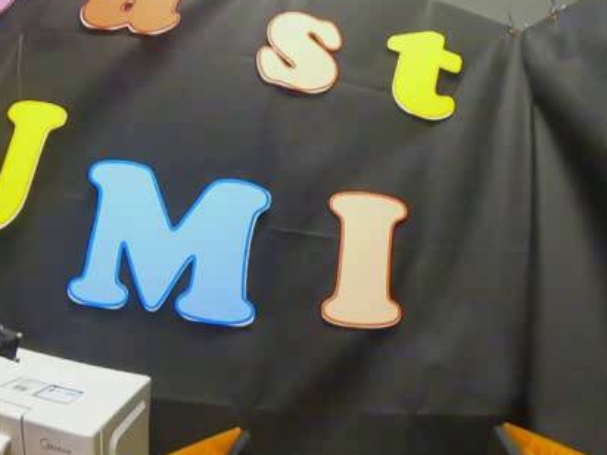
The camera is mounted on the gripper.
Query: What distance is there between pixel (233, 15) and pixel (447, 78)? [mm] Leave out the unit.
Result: 543
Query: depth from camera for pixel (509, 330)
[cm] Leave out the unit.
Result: 87.5
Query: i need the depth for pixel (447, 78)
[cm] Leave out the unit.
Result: 107.3
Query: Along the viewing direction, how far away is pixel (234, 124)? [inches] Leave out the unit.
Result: 36.7
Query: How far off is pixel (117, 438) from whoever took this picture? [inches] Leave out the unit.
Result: 17.5
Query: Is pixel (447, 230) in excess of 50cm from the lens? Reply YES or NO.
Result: YES.
